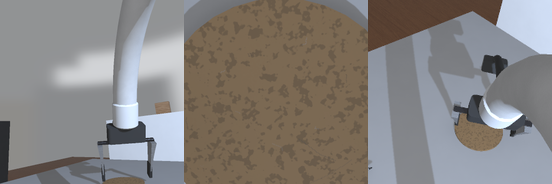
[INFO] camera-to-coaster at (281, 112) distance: 12.1cm
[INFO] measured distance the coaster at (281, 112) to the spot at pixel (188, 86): 3.9cm
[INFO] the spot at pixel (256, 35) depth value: 11.2cm
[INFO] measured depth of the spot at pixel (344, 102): 11.9cm
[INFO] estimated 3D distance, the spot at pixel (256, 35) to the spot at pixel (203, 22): 2.2cm
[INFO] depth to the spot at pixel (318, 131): 12.3cm
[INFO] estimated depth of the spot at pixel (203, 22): 11.5cm
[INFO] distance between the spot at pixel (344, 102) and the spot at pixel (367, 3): 4.0cm
